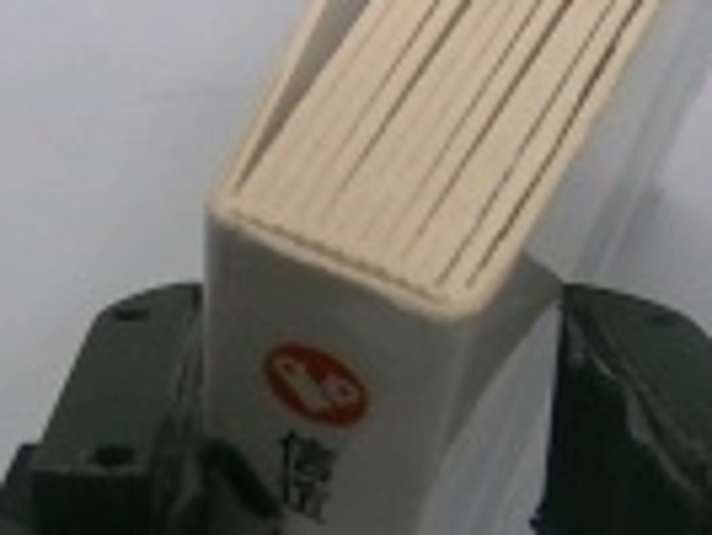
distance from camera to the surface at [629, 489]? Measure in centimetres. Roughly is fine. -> 9 cm or so.
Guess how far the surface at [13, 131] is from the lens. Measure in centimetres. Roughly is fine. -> Approximately 25 cm.
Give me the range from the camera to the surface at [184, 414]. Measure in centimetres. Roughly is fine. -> 9 cm from the camera.
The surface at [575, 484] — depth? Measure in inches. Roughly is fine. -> About 4 in.
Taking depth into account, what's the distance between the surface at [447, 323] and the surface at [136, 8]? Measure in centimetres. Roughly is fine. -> Just about 24 cm.
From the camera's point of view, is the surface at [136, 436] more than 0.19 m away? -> no
